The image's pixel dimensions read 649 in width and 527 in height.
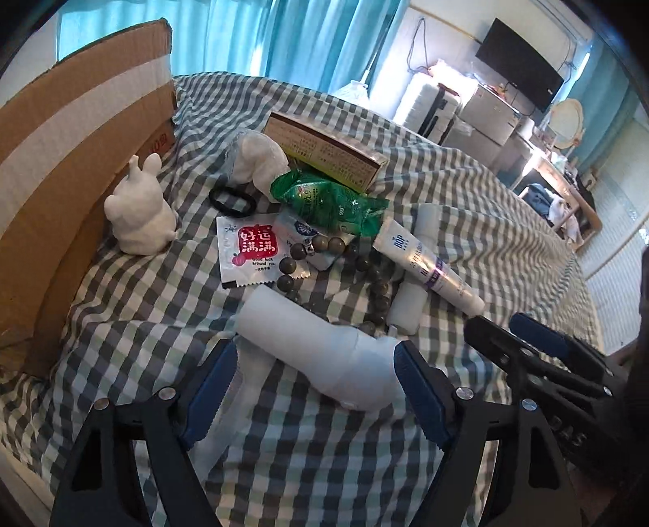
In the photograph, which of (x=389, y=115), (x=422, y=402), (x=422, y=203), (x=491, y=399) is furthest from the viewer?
(x=389, y=115)

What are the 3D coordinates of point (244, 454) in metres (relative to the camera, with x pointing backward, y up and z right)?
(-0.113, -0.101, -0.041)

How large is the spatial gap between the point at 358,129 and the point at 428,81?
4.457 feet

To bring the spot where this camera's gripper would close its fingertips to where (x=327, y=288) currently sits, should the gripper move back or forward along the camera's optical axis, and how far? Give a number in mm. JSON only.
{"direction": "forward", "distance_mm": 47}

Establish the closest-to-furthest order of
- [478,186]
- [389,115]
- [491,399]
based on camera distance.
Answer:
[491,399]
[478,186]
[389,115]

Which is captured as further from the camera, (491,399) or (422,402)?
(491,399)

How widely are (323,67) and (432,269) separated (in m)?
2.012

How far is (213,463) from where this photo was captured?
106mm

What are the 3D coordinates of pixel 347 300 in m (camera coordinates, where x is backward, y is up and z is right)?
(-0.176, -0.016, 0.023)

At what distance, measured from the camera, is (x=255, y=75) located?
4.769 ft

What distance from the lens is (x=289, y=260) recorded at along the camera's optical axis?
0.543 feet

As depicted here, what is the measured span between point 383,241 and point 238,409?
14.8 cm

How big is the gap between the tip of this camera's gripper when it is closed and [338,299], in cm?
5.1

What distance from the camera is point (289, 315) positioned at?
0.133 metres

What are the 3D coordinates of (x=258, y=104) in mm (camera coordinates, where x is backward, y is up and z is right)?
(-253, 218, -71)

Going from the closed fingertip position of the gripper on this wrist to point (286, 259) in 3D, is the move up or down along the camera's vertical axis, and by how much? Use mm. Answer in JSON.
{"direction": "up", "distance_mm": 47}

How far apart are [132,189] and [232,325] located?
4.41 inches

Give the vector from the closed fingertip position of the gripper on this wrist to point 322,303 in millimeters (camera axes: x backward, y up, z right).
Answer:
(-41, 17, 6)

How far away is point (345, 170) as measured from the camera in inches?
7.19

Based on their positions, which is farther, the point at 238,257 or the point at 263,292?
the point at 238,257

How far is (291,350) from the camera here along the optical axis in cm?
13.0

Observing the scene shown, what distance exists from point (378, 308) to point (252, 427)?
0.389 feet

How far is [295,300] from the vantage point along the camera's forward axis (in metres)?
0.166

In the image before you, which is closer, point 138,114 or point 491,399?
point 138,114

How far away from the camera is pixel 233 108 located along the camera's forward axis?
0.848ft

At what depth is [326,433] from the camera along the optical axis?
0.127 metres

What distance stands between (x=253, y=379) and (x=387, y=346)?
81 millimetres
